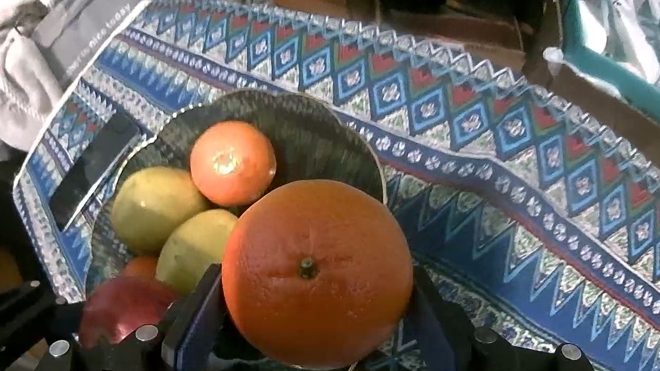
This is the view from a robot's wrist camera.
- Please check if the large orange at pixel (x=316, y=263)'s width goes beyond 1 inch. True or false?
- True.
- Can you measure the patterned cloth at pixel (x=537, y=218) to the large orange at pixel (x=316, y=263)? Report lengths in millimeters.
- 161 millimeters or so.
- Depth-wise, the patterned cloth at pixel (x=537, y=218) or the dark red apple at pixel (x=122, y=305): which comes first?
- That's the dark red apple.
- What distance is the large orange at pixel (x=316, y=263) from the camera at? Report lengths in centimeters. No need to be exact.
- Roughly 9 centimeters.
